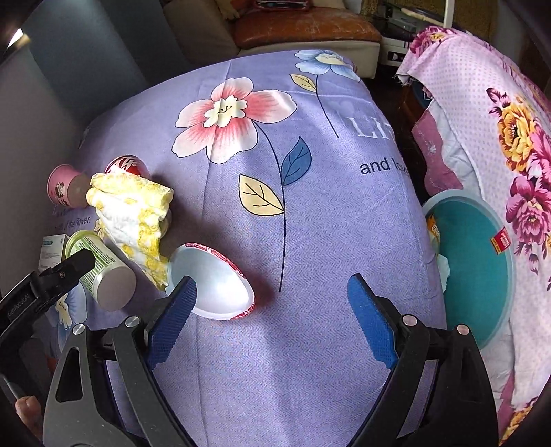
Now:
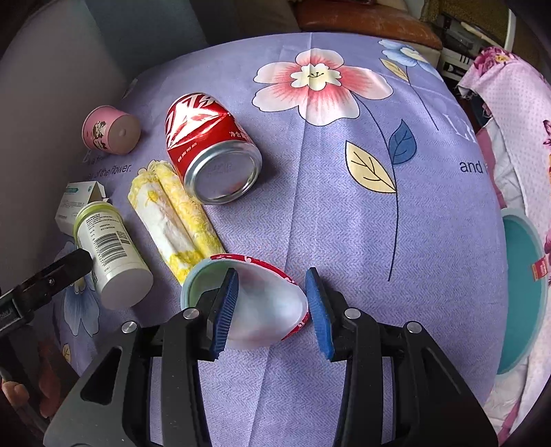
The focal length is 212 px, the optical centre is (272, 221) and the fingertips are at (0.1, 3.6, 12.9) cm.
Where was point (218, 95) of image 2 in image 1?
[148, 144]
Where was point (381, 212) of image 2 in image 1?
[268, 233]
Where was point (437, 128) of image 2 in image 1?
[337, 135]
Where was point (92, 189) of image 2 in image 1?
[63, 241]
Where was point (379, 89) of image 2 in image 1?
[282, 109]
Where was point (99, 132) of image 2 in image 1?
[60, 192]
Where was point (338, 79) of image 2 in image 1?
[243, 110]
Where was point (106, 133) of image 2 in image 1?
[65, 192]
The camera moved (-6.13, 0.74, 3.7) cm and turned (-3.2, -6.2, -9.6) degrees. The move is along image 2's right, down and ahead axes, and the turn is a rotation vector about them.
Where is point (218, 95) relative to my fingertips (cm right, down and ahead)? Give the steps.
Match in image 1: (148, 144)
Lens distortion: too large to triangulate
Estimated depth ≈ 22.6 cm
Right of the camera ≈ -6.7 cm
Down from the camera ≈ -15.9 cm
Offset = (right, down, depth) - fingertips = (-6.7, -15.9, 22.6) - (0.1, 3.6, 12.9) = (-6.8, -19.5, 9.7) cm
Between the fingers? no
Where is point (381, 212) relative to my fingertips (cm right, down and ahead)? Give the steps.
Match in image 1: (268, 233)
Lens distortion: too large to triangulate
Estimated depth ≈ 13.5 cm
Right of the camera ≈ 7.7 cm
Down from the camera ≈ -0.6 cm
Offset = (right, down, depth) - fingertips = (7.7, -0.6, 13.5) - (0.1, 3.6, 12.9) = (7.6, -4.2, 0.6) cm
Between the fingers? no
